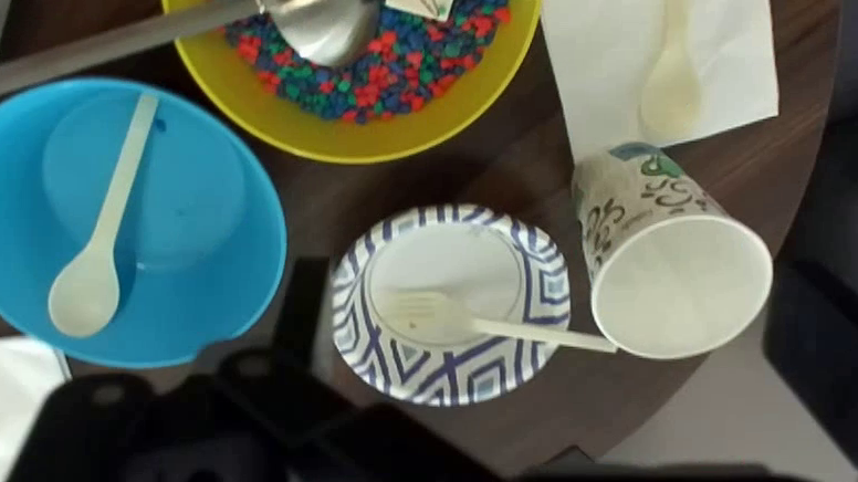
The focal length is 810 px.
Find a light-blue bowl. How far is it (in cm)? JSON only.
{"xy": [201, 241], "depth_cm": 50.1}
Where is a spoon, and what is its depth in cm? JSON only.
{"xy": [84, 296], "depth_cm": 47.4}
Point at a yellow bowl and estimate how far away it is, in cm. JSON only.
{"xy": [334, 142], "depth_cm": 41.9}
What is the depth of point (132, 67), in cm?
45.4
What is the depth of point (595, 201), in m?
0.44
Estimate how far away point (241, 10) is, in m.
0.36
